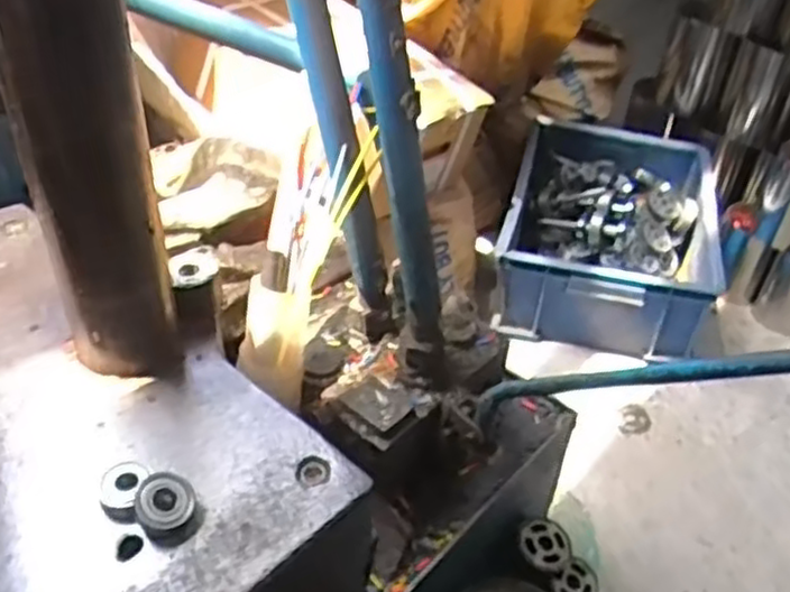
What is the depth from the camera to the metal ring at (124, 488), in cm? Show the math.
Edge pixels: (131, 461), (112, 519)
Actual span across the view ≈ 3.3 cm
Apparent span = √((131 - 112)² + (519 - 461)²) = 61 px
Focal length ≈ 820 px
Depth = focal length · actual span / apparent span = 820 · 3.3 / 61 = 44.4 cm
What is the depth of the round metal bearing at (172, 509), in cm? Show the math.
Edge pixels: (168, 471), (168, 547)
Actual span across the view ≈ 4.0 cm
Apparent span = 547 - 471 = 76 px
Depth = focal length · actual span / apparent span = 820 · 4.0 / 76 = 43.2 cm
